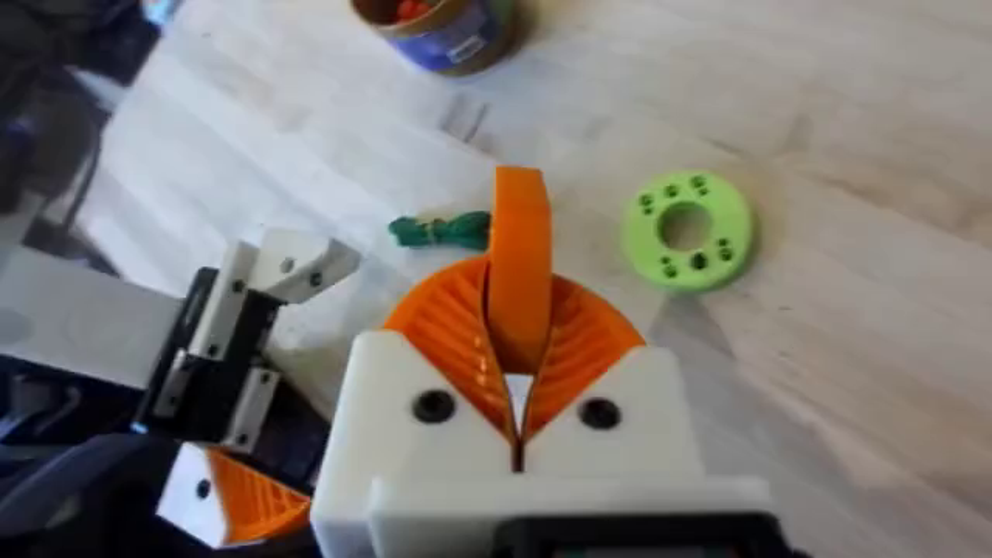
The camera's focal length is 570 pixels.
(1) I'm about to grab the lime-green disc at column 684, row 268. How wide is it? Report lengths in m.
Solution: Around 0.089 metres.
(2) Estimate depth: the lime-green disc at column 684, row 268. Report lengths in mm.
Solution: Around 400 millimetres.
